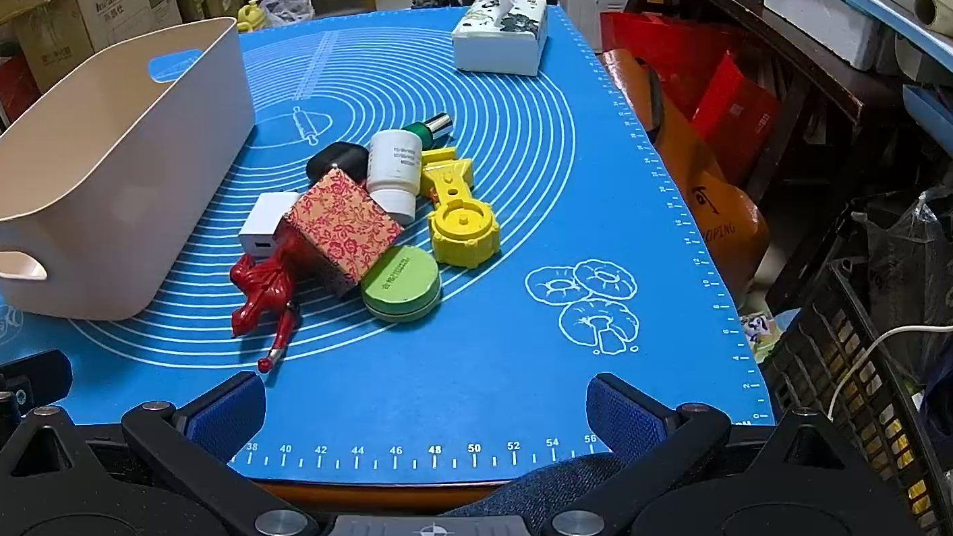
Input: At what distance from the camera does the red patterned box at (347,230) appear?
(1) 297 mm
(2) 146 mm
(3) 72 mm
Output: (1) 297 mm
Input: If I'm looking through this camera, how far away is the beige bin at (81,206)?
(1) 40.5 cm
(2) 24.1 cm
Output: (2) 24.1 cm
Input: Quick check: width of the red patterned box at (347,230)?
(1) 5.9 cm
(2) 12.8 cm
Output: (1) 5.9 cm
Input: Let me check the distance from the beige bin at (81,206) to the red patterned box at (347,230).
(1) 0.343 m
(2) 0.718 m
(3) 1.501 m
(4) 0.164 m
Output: (4) 0.164 m
